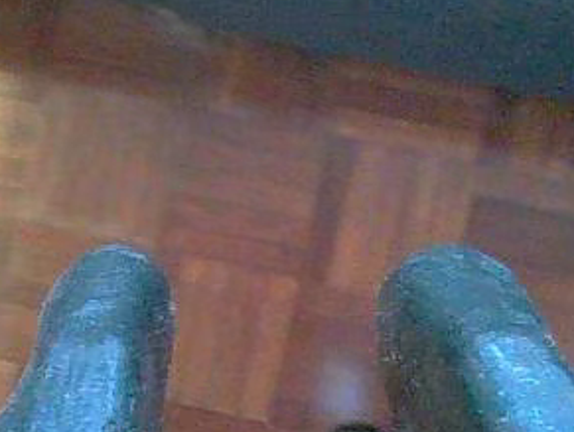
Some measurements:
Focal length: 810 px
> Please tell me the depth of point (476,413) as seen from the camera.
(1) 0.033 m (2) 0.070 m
2
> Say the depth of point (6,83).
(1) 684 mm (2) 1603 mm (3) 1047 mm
1
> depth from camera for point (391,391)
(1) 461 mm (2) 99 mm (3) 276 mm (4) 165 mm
2
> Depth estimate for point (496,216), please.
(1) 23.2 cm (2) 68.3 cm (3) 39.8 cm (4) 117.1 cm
2
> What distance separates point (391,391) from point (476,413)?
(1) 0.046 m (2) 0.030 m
2
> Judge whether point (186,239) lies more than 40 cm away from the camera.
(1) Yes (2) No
1
